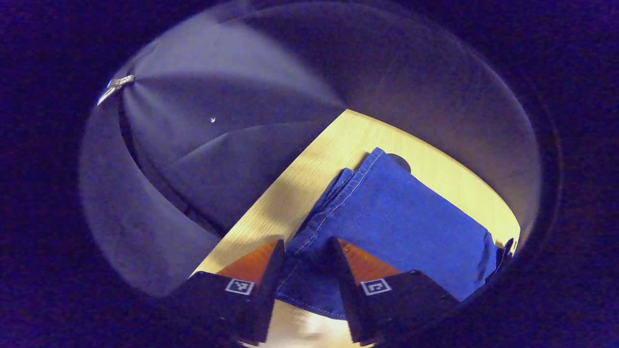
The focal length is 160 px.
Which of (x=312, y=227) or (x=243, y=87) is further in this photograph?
(x=243, y=87)

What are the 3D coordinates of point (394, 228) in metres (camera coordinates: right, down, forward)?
(0.089, 0.061, 0.137)

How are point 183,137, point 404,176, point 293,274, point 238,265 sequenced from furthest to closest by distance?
point 183,137
point 404,176
point 293,274
point 238,265

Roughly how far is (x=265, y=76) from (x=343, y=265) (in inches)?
12.49

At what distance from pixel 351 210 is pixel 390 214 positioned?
0.149 feet

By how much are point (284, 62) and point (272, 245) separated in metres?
0.307

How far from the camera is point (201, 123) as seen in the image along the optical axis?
0.801ft

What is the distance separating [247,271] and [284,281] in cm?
5.4

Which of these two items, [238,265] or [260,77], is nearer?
[238,265]

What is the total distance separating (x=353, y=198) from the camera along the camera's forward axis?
6.13 inches

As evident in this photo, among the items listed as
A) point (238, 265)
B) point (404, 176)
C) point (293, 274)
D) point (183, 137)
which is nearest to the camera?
point (238, 265)

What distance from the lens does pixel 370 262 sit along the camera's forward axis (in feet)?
0.271

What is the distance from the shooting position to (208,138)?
0.907 ft

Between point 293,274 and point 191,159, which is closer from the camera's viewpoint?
point 293,274

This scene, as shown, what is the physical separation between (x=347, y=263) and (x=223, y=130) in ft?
1.109

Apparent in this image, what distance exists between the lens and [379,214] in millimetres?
147

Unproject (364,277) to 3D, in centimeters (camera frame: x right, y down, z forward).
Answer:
(3.1, 6.3, 6.4)

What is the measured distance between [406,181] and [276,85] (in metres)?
0.278

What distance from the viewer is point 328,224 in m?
0.141

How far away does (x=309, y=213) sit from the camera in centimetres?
16.5

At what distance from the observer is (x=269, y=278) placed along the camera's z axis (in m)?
0.072

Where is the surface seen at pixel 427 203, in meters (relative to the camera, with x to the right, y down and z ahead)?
(0.150, 0.038, 0.151)

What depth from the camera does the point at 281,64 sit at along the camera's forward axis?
0.201 m
